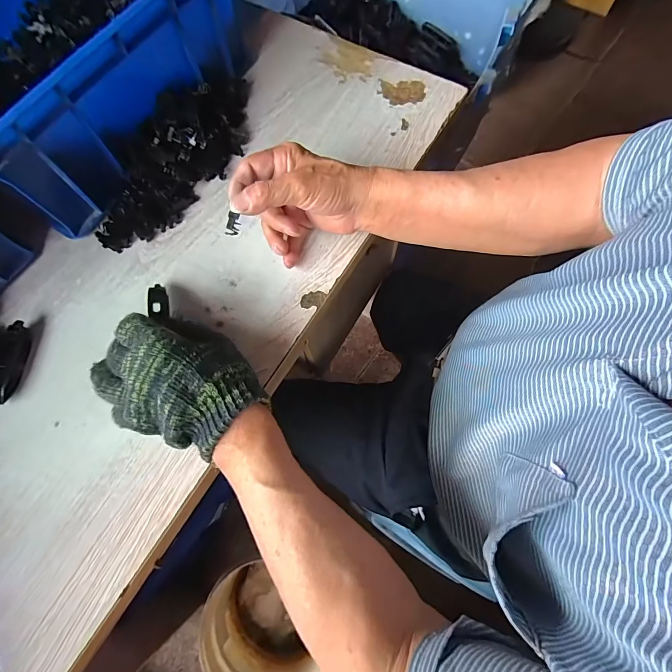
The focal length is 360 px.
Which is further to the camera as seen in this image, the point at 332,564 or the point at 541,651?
the point at 332,564

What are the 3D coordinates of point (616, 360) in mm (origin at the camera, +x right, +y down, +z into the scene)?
(162, 14, 207)

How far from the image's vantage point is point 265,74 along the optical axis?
0.473 meters

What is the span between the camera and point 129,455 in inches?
12.88

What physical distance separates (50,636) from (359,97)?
0.624 m

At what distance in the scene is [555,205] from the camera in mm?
309

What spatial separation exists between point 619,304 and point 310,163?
260 millimetres

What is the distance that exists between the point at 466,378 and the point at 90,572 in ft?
1.217

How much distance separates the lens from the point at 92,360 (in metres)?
0.360

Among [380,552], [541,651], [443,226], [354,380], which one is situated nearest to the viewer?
[541,651]

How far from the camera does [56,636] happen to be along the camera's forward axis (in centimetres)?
28.8

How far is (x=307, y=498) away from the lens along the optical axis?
0.933 feet

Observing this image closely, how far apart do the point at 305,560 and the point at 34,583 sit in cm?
23.5

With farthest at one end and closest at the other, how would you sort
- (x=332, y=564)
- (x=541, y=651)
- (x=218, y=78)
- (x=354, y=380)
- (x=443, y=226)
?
(x=354, y=380) > (x=218, y=78) > (x=443, y=226) > (x=332, y=564) > (x=541, y=651)

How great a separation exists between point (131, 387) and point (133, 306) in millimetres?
130

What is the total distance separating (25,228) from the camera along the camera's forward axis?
1.254 ft

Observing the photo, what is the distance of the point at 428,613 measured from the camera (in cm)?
28.5

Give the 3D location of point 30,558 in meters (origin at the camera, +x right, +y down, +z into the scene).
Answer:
(-0.258, 0.187, 0.304)

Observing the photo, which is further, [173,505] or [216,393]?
[173,505]

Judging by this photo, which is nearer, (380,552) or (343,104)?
(380,552)

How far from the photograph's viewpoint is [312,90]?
1.516 ft

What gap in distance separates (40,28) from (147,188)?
256 millimetres

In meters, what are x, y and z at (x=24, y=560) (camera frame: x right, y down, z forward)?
(-0.262, 0.189, 0.303)
